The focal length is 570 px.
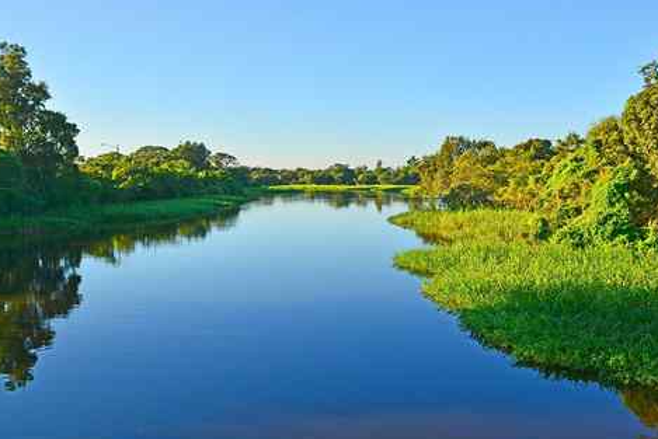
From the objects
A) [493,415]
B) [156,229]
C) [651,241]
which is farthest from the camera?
[156,229]

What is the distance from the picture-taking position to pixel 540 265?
2233 centimetres

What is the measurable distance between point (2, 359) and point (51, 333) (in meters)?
2.86

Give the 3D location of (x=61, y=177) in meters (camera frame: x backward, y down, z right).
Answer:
(-56.60, -4.28, -27.21)

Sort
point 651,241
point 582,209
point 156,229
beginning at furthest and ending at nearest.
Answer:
point 156,229 → point 582,209 → point 651,241

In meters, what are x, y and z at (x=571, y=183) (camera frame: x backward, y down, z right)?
(-31.50, -2.01, 13.26)

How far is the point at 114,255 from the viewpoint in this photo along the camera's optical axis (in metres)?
37.0

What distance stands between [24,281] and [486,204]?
4302 centimetres

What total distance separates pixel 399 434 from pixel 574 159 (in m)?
26.8

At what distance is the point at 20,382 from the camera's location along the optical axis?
14.6 m

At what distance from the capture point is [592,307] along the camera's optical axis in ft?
54.4

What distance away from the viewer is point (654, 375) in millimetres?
13509

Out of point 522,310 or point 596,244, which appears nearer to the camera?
point 522,310

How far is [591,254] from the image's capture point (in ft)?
77.8

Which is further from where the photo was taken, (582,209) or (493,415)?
(582,209)

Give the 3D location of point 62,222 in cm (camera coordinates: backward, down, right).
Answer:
(-5067, 25, -2417)

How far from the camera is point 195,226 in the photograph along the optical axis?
57.4 m

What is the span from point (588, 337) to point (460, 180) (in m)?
44.3

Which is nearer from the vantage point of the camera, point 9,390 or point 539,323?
point 9,390

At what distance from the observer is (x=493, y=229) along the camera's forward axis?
3859cm

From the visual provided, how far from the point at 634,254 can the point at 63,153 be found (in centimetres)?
5213

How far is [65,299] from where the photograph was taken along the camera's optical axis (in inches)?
961

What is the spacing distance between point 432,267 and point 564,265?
7896 mm
